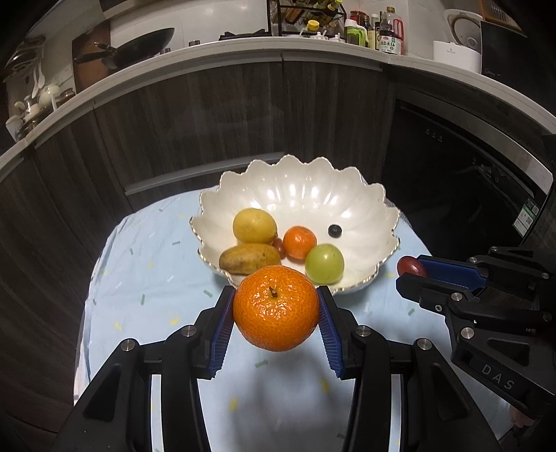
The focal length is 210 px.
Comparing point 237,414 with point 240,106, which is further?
point 240,106

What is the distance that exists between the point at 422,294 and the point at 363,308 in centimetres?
14.7

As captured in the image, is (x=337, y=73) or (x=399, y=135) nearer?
(x=337, y=73)

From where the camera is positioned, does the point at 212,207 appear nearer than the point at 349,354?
No

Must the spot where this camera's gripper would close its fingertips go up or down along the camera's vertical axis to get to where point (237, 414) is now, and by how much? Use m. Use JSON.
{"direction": "down", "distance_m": 0.143}

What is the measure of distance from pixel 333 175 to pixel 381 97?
1.716 feet

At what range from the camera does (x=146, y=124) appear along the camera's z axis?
0.486 m

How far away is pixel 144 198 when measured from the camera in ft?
2.131

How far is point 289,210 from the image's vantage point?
369mm

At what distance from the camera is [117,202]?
623 millimetres

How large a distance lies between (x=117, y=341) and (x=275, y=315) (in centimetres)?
25.7

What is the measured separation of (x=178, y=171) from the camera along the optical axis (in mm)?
628

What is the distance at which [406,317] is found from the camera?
0.714 ft

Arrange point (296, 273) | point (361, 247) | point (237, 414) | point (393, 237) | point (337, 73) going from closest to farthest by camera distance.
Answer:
point (296, 273) → point (237, 414) → point (393, 237) → point (361, 247) → point (337, 73)

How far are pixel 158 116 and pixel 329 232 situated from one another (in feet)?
1.870

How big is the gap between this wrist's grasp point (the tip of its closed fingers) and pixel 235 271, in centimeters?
12.3

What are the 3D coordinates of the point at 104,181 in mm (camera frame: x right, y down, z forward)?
(-596, -193, 552)

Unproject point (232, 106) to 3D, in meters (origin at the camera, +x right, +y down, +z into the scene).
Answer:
(-0.123, -0.378, 0.528)

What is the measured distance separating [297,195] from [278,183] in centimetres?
4.1

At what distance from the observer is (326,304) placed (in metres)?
0.100

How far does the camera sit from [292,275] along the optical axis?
0.351 feet

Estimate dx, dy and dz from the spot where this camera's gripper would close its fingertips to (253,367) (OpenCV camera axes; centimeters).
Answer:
(-2.3, 10.4, 6.6)

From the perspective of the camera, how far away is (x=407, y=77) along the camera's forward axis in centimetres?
44.7

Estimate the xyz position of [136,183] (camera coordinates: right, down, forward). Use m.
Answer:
(-0.478, -0.182, 0.605)

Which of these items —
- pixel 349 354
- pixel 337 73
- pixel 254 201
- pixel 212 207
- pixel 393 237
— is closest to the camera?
pixel 349 354

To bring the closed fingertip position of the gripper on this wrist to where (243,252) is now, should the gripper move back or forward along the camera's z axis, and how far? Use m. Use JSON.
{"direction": "forward", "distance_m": 0.117}

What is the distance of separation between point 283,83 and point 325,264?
0.552 meters
